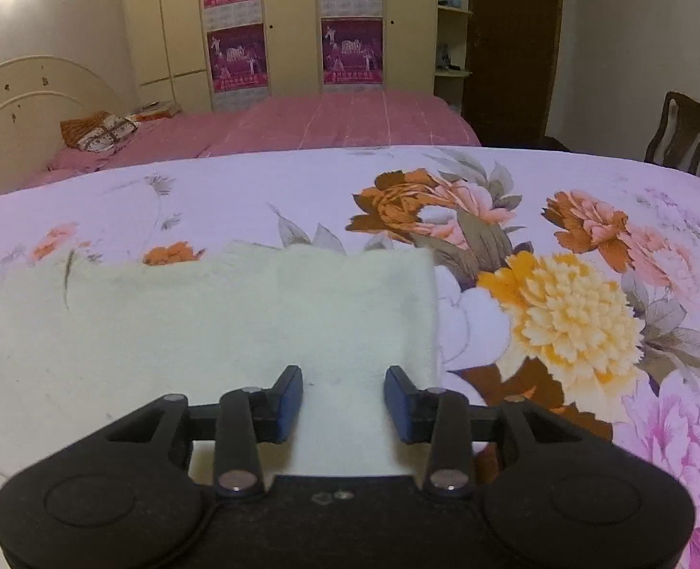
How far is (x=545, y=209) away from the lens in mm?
264

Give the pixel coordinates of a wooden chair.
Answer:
(679,131)

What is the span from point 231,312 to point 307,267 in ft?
0.164

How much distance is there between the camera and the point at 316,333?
0.168 meters

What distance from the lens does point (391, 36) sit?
6.374ft

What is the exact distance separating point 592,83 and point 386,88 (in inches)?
65.04

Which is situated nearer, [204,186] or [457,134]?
[204,186]

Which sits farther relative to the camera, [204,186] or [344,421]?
[204,186]

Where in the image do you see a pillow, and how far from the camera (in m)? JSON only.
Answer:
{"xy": [98, 130], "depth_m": 1.396}

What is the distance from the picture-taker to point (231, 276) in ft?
0.672

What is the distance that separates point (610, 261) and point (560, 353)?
0.110 metres

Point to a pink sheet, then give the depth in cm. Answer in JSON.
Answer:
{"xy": [354, 119], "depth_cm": 134.4}

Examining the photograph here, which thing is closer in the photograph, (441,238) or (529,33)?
(441,238)

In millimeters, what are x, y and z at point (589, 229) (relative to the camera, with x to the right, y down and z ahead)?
(193, -46, 243)

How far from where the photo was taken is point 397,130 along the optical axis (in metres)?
1.225

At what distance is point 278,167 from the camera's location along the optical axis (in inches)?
13.03

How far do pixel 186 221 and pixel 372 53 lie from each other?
2293 mm

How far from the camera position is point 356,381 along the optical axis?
0.147m

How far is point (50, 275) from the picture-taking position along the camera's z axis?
0.218 m

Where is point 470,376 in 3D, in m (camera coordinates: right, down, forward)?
(0.056, 0.042, 0.157)
